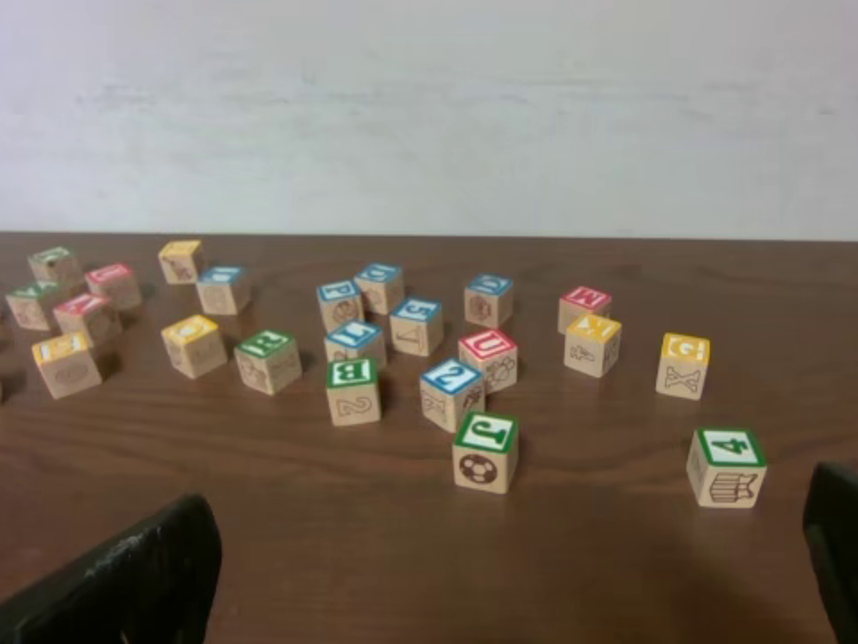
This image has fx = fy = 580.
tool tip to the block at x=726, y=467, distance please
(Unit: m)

Close to 0.237 metres.

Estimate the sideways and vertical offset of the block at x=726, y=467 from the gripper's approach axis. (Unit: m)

Move the gripper 0.118 metres right and 0.120 metres down.

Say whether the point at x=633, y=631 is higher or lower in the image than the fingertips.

In the image, the point at x=633, y=631 appears lower than the fingertips.

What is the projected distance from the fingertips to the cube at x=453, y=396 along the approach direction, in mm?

The cube at x=453, y=396: 224 millimetres.

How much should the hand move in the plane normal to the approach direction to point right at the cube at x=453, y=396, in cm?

Aligning the claw with the cube at x=453, y=396 in gripper coordinates takes 2.5 centimetres left and 11.4 centimetres down.

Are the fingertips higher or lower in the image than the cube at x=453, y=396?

In the image, the fingertips appear lower than the cube at x=453, y=396.

